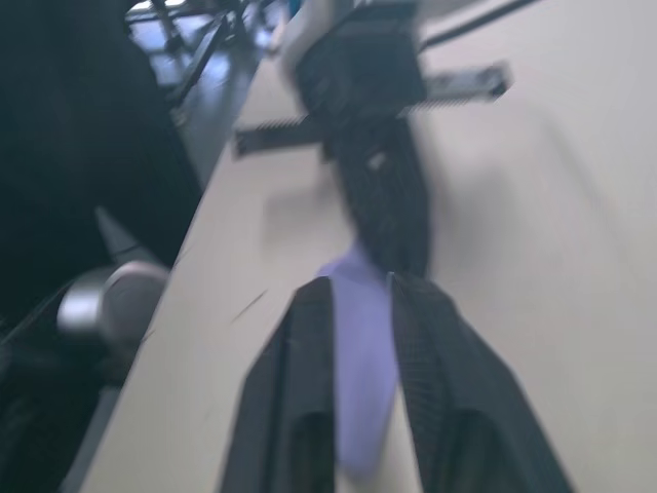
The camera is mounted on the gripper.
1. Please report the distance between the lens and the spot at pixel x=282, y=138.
17.9 centimetres
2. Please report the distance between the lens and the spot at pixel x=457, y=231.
18.9 centimetres
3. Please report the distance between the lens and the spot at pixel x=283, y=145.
18.0 centimetres
